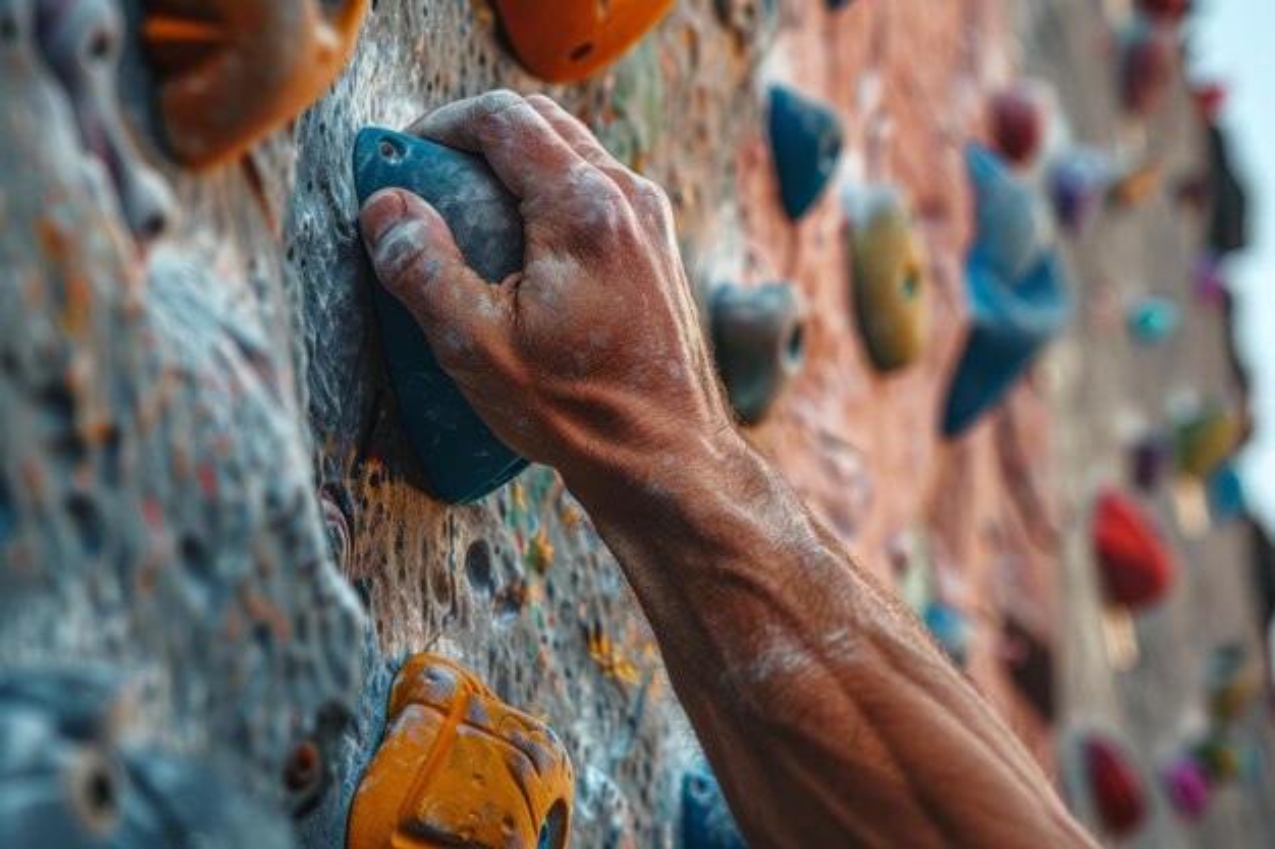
Prompt: Is the purple climbing hold near (1078, 188)'s width under 3.3 centimetres? Write 1 for yes and 0 for no.
Response: 0

Prompt: From the camera's point of view, is the blue climbing hold near (408, 347) or the yellow climbing hold near (889, 277) farther away?
Response: the yellow climbing hold

Prompt: Compute the real length of the purple climbing hold near (1078, 188). Give it in centimetres.
Response: 9 centimetres

Prompt: If you measured straight from the yellow climbing hold near (889, 277) to the red climbing hold near (1131, 552) with a ruler, what would you get? Give it in centimetres.
Response: 116 centimetres

Prompt: What length does the yellow climbing hold near (889, 277) have? Give it in centimetres.
Response: 14 centimetres

Prompt: Give the depth of the purple climbing hold near (1078, 188) relative to the camera. Give it in centimetres.
Response: 346 centimetres

Prompt: Tell me the distance from the viewpoint to the red climbing hold near (1131, 552). Give it in centimetres.
Response: 343 centimetres

